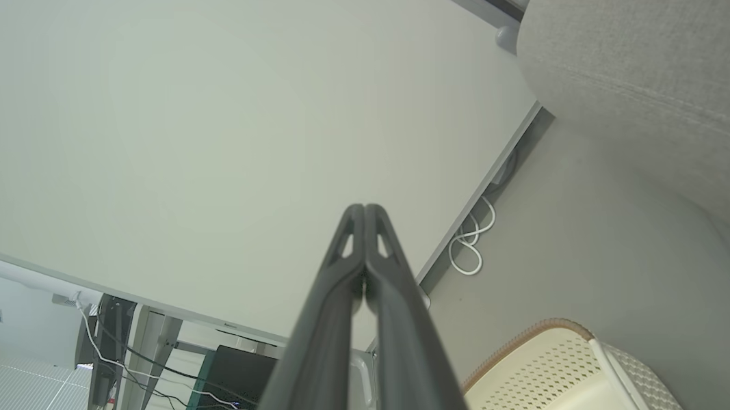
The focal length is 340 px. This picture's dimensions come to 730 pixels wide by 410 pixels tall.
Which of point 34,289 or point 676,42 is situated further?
point 34,289

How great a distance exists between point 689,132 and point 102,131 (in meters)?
0.895

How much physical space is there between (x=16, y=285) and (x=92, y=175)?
43.3 centimetres

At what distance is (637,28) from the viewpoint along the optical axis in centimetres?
21.3

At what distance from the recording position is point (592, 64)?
25.9 centimetres

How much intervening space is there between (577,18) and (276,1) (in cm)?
51.5

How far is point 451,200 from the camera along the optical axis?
83.3 centimetres

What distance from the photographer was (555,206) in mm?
683

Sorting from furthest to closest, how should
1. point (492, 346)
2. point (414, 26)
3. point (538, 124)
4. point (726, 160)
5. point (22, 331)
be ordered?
point (22, 331), point (538, 124), point (492, 346), point (414, 26), point (726, 160)

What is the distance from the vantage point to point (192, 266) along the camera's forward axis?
87.0 centimetres

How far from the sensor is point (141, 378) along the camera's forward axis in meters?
1.194

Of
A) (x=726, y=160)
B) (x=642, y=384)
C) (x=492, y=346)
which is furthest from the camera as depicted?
(x=492, y=346)

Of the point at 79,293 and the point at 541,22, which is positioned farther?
the point at 79,293

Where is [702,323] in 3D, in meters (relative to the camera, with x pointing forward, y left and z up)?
(0.398, -0.424, -0.150)

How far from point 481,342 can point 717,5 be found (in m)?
0.715

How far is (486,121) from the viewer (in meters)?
0.740

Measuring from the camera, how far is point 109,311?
980 mm

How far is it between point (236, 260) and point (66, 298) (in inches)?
19.34

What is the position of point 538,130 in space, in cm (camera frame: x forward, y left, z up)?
(80.4, -42.2, 18.1)

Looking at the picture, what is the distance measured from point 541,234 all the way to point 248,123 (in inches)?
25.83

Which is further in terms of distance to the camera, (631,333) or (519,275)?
(519,275)

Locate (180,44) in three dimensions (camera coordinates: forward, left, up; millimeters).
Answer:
(616, 347, 303)

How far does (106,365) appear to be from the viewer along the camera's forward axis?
105.2 centimetres
